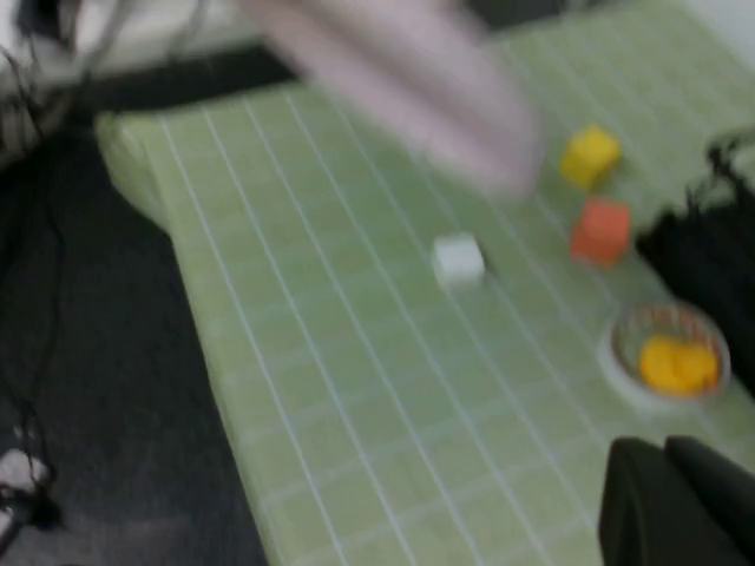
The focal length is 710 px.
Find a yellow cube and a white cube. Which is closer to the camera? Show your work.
Yellow cube: at (593, 150), depth ≈ 61.5 cm
White cube: at (457, 254), depth ≈ 54.9 cm
Comparison: 54.9 < 61.5
Closer to the camera: white cube
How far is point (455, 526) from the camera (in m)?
0.463
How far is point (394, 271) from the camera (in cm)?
57.3
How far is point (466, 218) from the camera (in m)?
0.606
